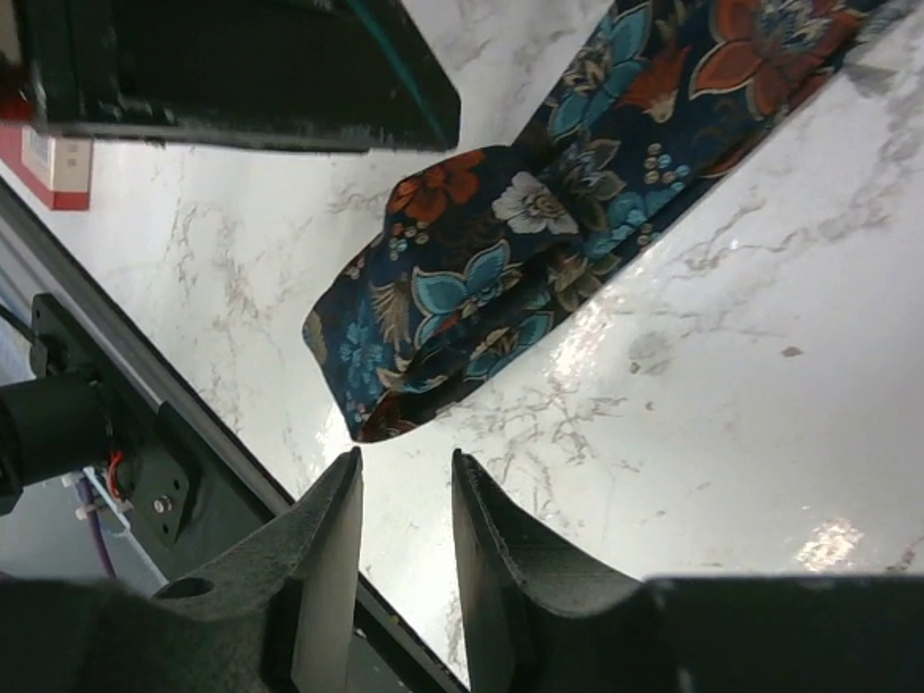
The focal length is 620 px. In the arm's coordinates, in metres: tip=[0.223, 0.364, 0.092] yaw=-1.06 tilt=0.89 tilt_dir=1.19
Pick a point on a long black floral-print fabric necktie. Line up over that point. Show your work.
Long black floral-print fabric necktie: at (496, 241)
Spot straight below the gripper: (553, 402)
Error right in the image: about 0.006 m, ignoring height (the point only appears left of the landing spot because of the viewpoint)
Error up in the image: about 0.053 m
Image right, in the arm's axes = (cos(yaw), sin(yaw)) = (cos(-1.06), sin(-1.06)) = (0.489, -0.872)
Image up, in the arm's axes = (-sin(yaw), cos(yaw)) = (0.872, 0.489)
Move = error right * image right + error up * image up = 0.006 * (0.489, -0.872) + 0.053 * (0.872, 0.489) = (0.049, 0.021) m
Target = tip + move = (0.223, 0.364) + (0.049, 0.021) = (0.272, 0.385) m
Length of the move = sqrt(0.049^2 + 0.021^2) = 0.053 m
Lined up before the move (within 0.02 m)? 0.053 >= 0.02, so no
